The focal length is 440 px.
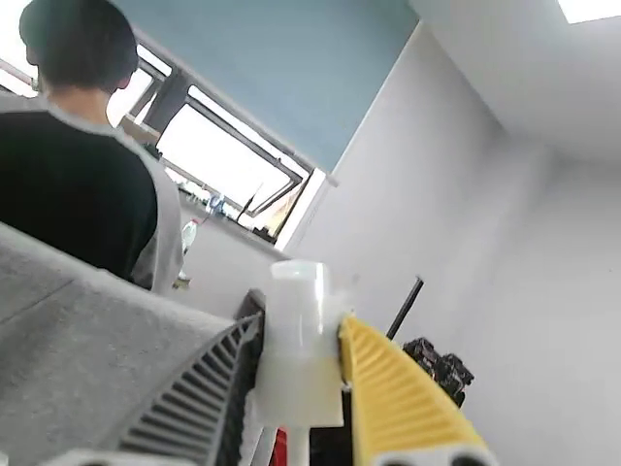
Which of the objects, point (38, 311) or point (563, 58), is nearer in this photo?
point (38, 311)

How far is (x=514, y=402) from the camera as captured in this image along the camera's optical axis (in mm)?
2527

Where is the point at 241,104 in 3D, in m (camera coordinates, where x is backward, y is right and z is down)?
(-2.199, -0.353, -0.652)

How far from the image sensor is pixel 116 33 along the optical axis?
74.5cm

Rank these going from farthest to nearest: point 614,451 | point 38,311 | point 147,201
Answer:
point 614,451
point 147,201
point 38,311

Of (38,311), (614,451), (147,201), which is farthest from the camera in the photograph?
(614,451)

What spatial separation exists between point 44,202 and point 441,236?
2.96 metres

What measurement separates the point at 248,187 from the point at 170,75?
72.1 centimetres

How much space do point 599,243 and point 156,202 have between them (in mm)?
2732

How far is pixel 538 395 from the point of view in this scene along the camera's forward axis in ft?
8.06

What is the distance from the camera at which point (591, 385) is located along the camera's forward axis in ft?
7.55

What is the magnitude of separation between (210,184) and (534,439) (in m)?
2.23

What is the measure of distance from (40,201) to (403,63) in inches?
97.13

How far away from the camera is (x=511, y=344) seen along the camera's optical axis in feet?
8.83

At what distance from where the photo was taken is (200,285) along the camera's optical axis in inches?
96.98

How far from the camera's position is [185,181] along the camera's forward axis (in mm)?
2307

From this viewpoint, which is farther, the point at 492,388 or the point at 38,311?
the point at 492,388

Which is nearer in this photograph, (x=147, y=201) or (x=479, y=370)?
(x=147, y=201)

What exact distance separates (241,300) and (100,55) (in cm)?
201.0

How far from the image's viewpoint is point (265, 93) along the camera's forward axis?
224.8 cm

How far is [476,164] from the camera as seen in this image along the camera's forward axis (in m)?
3.27

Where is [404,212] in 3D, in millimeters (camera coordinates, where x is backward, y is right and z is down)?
(-3029, 641, -155)

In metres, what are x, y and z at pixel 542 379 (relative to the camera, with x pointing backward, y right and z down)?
(-2.480, 1.305, 0.815)
